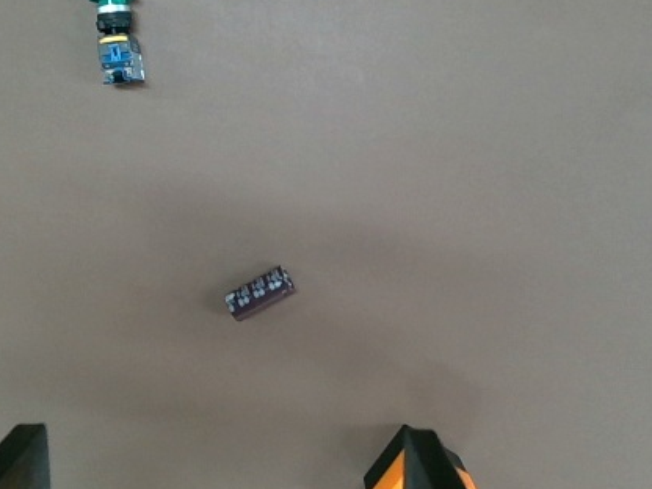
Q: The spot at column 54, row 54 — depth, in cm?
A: 53.0 cm, roughly.
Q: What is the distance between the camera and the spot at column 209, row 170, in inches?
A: Estimated at 22.2 in.
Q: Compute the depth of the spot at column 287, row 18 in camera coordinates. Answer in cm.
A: 53.8 cm.
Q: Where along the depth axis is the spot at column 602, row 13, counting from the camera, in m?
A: Its depth is about 0.555 m.
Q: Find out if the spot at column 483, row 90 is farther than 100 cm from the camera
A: No.
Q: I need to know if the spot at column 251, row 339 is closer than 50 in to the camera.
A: Yes.
